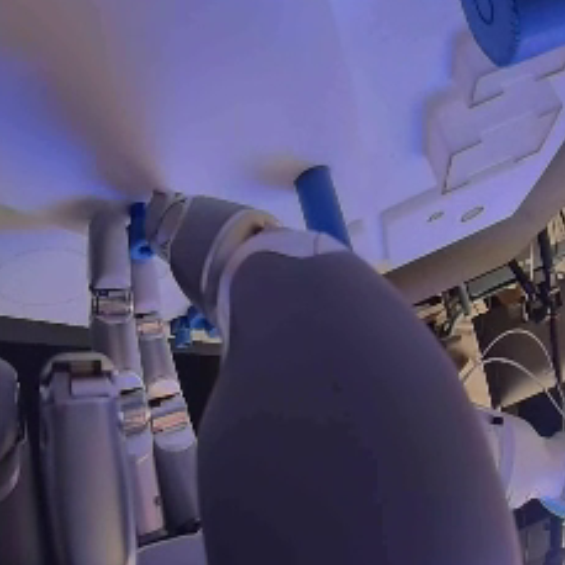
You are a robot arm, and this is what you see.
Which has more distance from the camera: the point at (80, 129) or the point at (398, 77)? Probably the point at (398, 77).
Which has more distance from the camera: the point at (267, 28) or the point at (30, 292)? Probably the point at (30, 292).
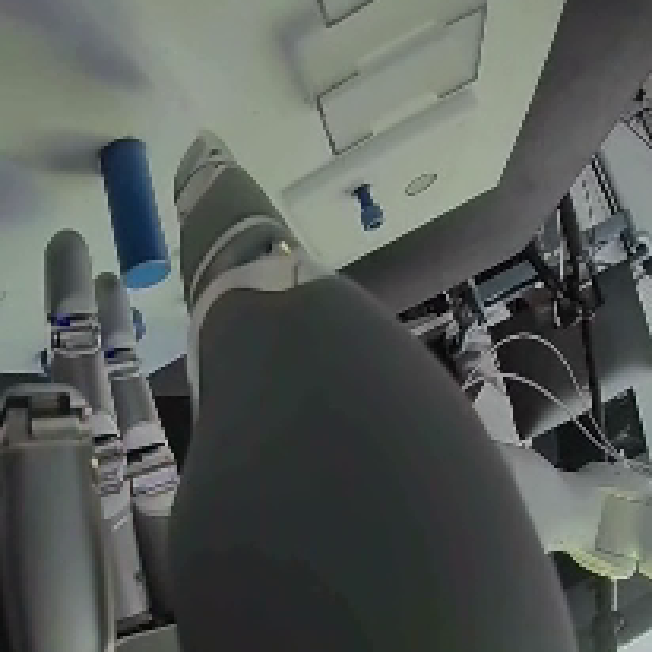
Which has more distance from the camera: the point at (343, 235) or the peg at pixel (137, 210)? Probably the point at (343, 235).
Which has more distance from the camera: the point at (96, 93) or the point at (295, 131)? Probably the point at (295, 131).
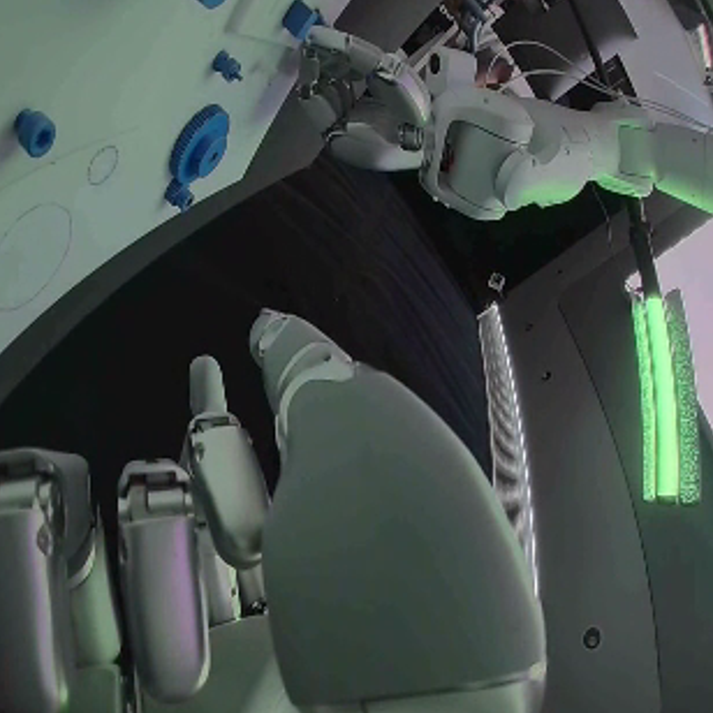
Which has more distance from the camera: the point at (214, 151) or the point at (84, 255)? Probably the point at (214, 151).
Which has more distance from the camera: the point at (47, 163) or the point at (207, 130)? Probably the point at (207, 130).
